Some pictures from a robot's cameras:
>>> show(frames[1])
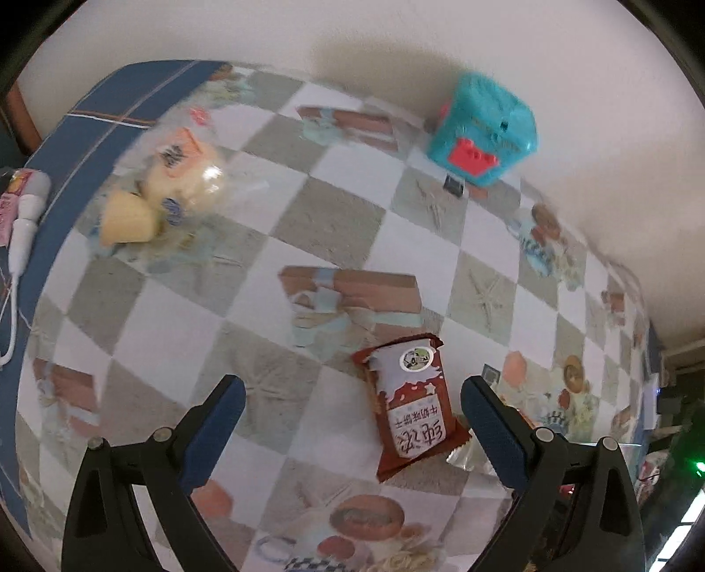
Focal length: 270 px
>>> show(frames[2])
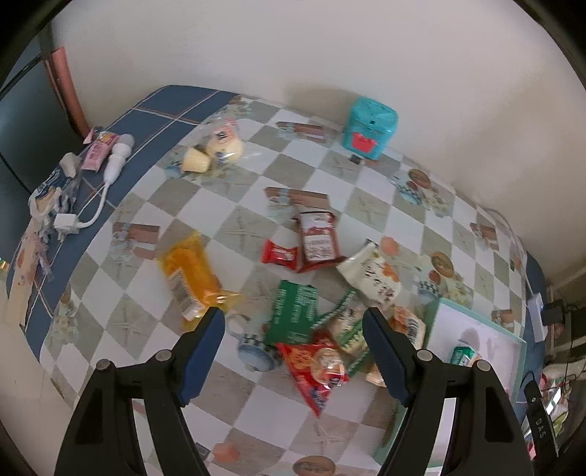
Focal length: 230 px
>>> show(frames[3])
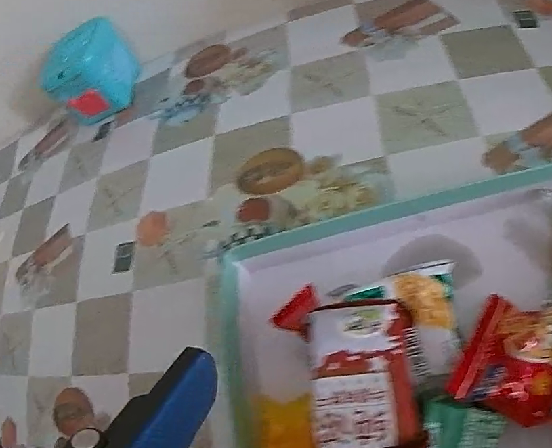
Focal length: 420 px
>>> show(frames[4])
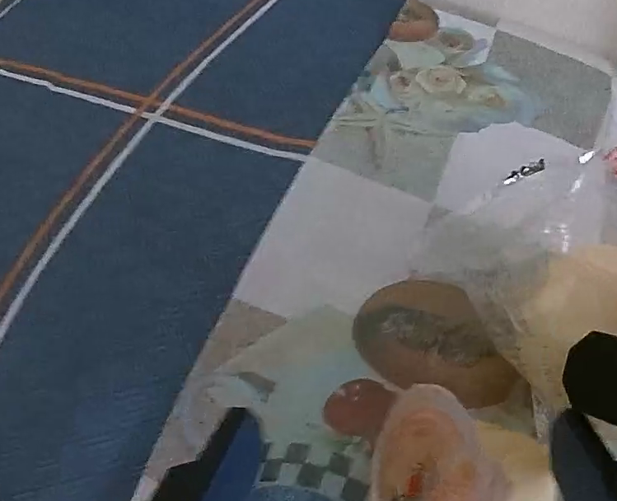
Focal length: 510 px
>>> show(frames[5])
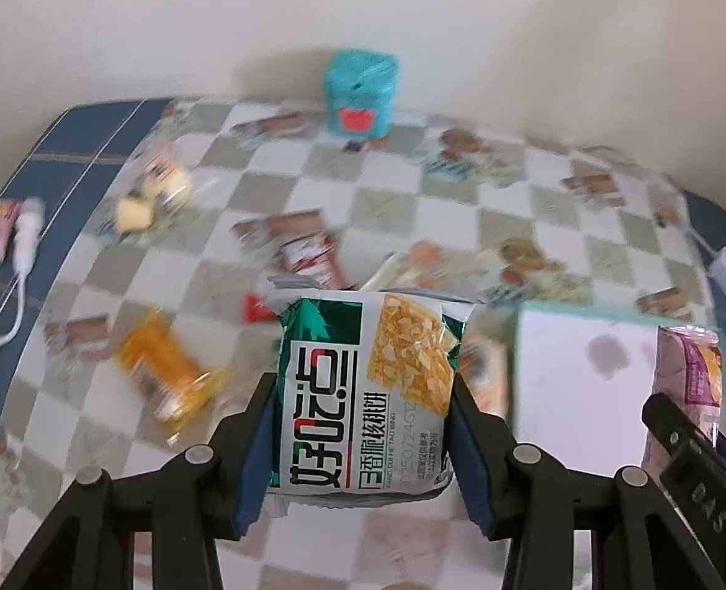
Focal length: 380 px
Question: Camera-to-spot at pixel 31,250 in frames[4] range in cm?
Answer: 17.2 centimeters

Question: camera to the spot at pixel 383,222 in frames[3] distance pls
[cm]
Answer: 23.2 centimeters

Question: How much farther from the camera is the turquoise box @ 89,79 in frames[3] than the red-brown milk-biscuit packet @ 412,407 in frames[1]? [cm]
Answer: 23.1 centimeters

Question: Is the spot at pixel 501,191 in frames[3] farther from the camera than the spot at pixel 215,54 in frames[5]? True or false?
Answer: False

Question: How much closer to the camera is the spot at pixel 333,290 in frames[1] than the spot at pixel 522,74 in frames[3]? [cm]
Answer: 9.1 centimeters

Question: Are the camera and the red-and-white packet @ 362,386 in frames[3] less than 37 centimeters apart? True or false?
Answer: True

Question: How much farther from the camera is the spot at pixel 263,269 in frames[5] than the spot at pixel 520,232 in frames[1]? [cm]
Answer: 11.7 centimeters

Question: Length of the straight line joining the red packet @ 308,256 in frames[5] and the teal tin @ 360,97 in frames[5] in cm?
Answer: 19.4 centimeters

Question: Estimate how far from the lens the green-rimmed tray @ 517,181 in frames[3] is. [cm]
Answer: 20.5 centimeters

